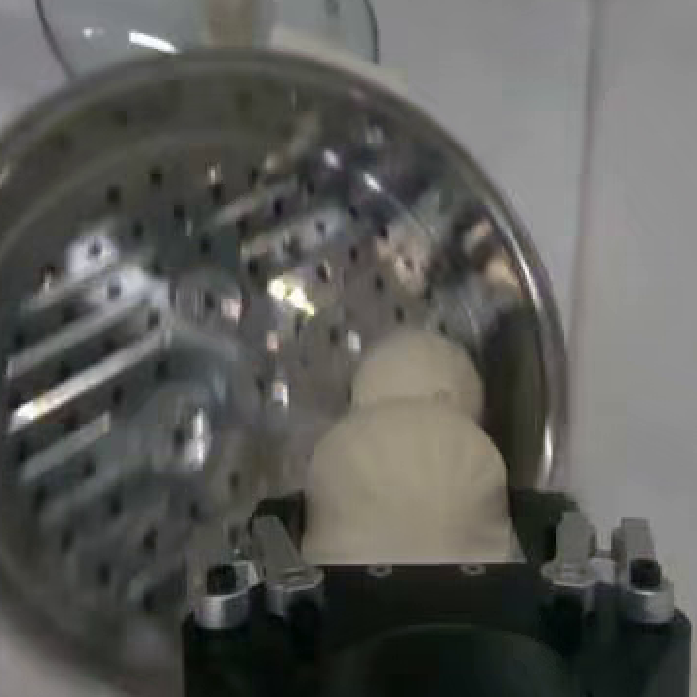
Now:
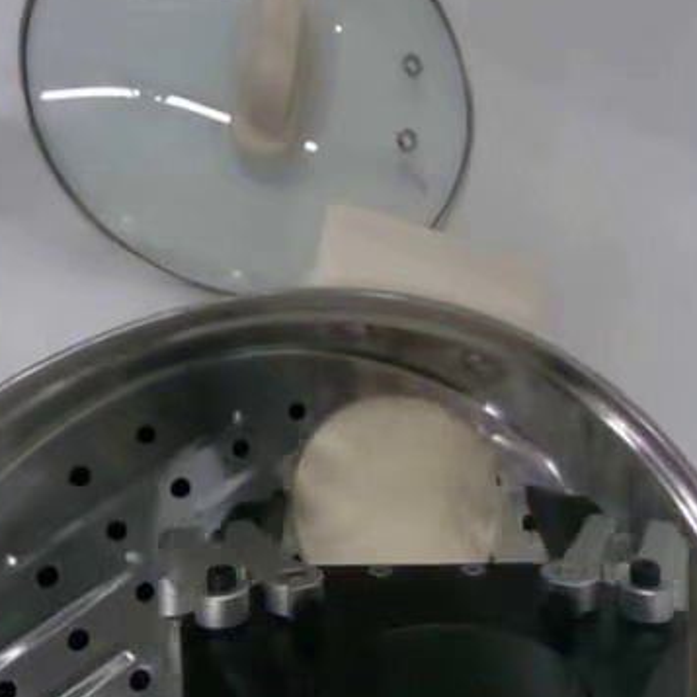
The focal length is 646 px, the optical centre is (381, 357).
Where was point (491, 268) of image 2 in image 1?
[374, 72]
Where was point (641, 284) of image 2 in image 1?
[508, 179]
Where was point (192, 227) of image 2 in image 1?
hidden
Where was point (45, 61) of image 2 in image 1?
out of view
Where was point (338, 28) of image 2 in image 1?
out of view
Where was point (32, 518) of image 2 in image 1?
[83, 216]
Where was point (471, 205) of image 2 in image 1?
hidden
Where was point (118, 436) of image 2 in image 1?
[137, 174]
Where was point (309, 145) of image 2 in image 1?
hidden
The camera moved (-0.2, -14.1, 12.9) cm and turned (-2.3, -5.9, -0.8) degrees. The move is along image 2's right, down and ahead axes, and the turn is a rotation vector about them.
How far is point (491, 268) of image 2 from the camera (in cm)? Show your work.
In image 1: (374, 72)
Lens distortion: small
Corrected for the turn = (374, 72) rotated by (2.3, 5.9, 0.8) degrees = (445, 39)
Shift in y = 39 − 268 = -229 px
Pixels from centre = 39 − 357 = -318 px
Depth = (focal length × move down − pixels from centre × move ahead) / shift = (646 × (-14.1) − (-318) × 12.9) / (-229) = (-9108.6 − (-4102.2)) / (-229) = -5006.4 / (-229) = 21.9 cm
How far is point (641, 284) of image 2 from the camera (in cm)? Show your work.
In image 1: (508, 179)
Lens distortion: small
Corrected for the turn = (508, 179) rotated by (2.3, 5.9, 0.8) degrees = (584, 148)
Shift in y = 148 − 284 = -136 px
Pixels from centre = 148 − 357 = -209 px
Depth = (focal length × move down − pixels from centre × move ahead) / shift = (646 × (-14.1) − (-209) × 12.9) / (-136) = (-9108.6 − (-2696.1)) / (-136) = -6412.5 / (-136) = 47.2 cm
